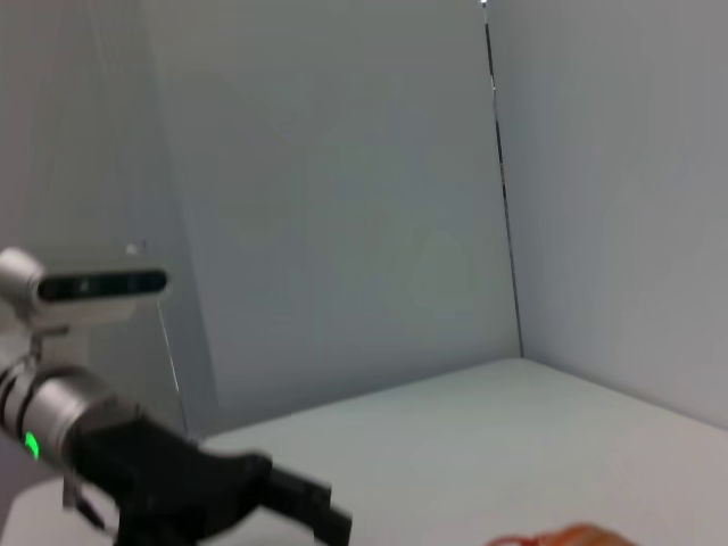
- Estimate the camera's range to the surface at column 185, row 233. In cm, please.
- ~76.6 centimetres
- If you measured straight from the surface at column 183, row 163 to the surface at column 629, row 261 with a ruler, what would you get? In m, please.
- ~0.478 metres
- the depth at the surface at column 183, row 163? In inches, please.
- ~29.8 inches
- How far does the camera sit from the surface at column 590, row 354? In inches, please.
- ~30.2 inches
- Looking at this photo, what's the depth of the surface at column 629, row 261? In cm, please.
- ~68.2 centimetres
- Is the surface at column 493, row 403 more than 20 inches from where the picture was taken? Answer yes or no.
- yes
